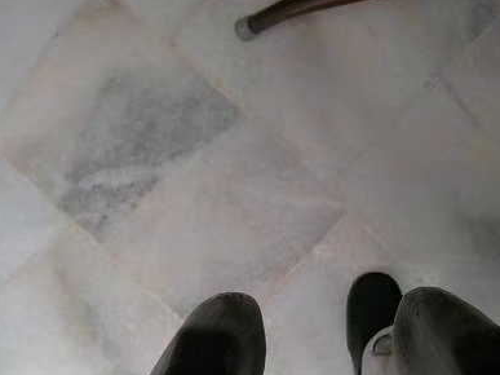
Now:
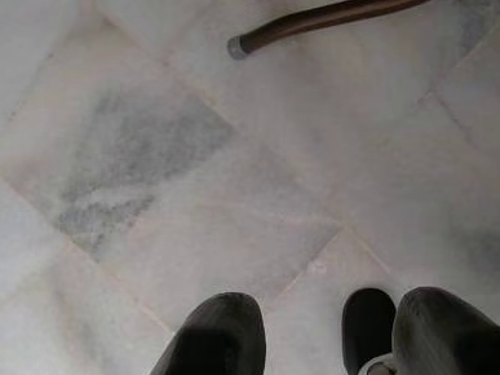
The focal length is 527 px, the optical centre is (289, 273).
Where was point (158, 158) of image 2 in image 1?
[163, 139]
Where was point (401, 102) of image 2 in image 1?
[408, 86]
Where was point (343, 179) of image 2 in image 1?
[348, 162]
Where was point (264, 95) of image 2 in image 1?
[270, 77]
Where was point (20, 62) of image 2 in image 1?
[25, 41]
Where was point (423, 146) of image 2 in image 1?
[429, 130]
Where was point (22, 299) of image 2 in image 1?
[24, 279]
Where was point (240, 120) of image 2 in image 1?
[247, 102]
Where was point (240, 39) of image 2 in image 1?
[248, 19]
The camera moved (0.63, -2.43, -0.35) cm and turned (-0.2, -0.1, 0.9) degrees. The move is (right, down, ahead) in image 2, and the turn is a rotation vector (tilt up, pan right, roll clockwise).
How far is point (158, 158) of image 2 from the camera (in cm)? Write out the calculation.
Match in image 1: (163, 139)
Lens distortion: small
With the camera's turn undone = (163, 139) rotated by (0.2, 0.1, -0.9) degrees = (162, 139)
Shift in y = 139 - 158 = -19 px
Pixels from centre = 139 - 273 = -134 px
Depth = (focal length × move down - pixels from centre × move ahead) / shift = (527 × (-2.43) - (-134) × (-0.35)) / (-19) = (-1280.61 - 46.9) / (-19) = -1327.51 / (-19) = 69.9 cm
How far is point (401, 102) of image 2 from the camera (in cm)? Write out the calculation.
Match in image 1: (408, 86)
Lens distortion: small
With the camera's turn undone = (408, 86) rotated by (0.2, 0.1, -0.9) degrees = (406, 82)
Shift in y = 82 - 102 = -20 px
Pixels from centre = 82 - 273 = -191 px
Depth = (focal length × move down - pixels from centre × move ahead) / shift = (527 × (-2.43) - (-191) × (-0.35)) / (-20) = (-1280.61 - 66.85) / (-20) = -1347.46 / (-20) = 67.4 cm
